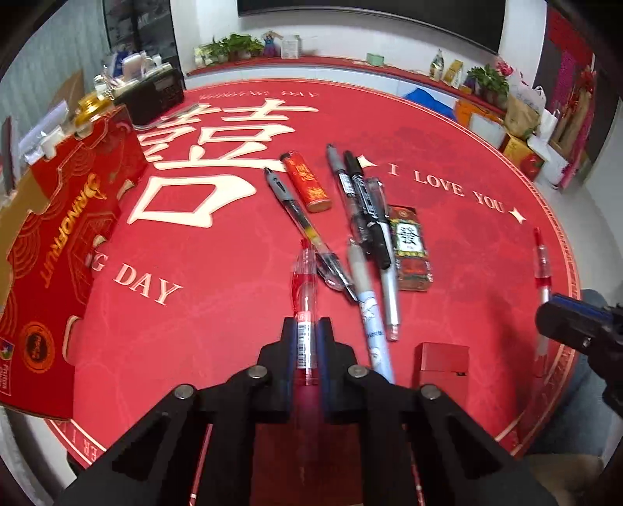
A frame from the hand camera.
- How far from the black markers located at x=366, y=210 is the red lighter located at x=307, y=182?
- 54 millimeters.
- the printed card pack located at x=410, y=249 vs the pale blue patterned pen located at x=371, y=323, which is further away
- The printed card pack.
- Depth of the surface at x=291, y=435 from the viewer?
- 100 millimeters.
